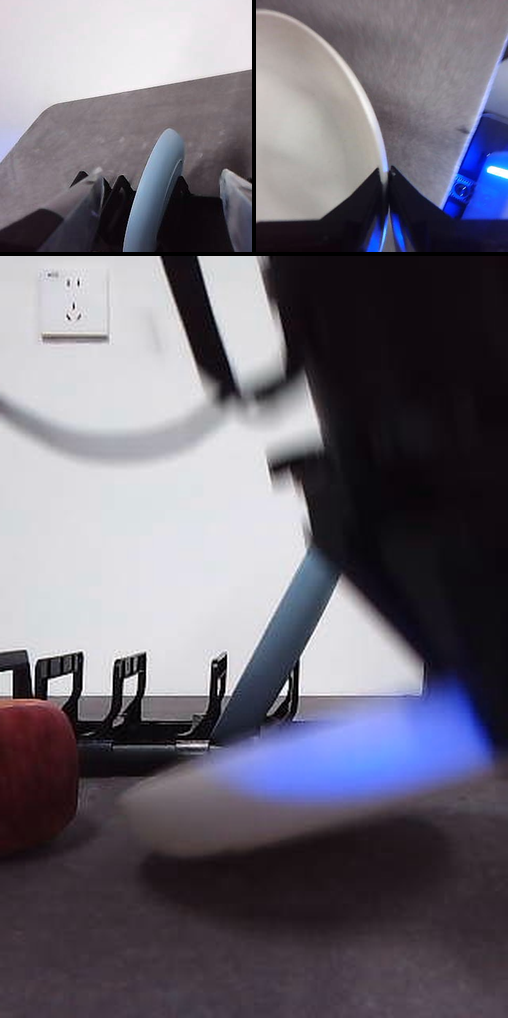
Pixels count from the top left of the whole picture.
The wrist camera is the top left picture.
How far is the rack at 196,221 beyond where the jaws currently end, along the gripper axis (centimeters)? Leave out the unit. 29.6
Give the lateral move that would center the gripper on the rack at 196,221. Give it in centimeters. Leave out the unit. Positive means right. +5.4
